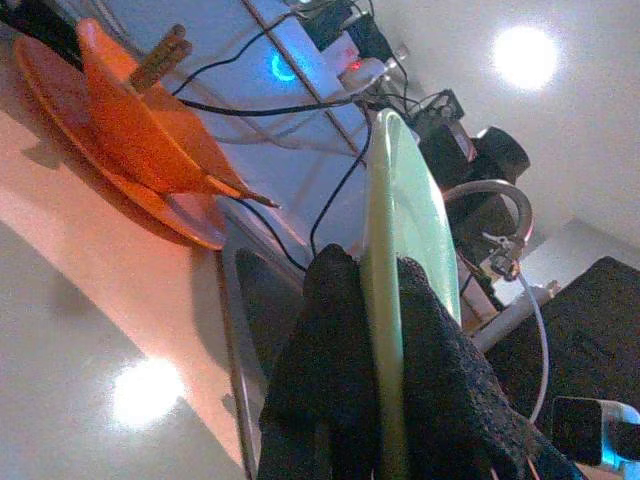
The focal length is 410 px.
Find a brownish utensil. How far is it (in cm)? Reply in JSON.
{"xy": [161, 57], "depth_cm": 22.4}
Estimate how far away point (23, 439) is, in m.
0.131
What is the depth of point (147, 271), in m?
0.266
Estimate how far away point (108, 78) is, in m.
0.270
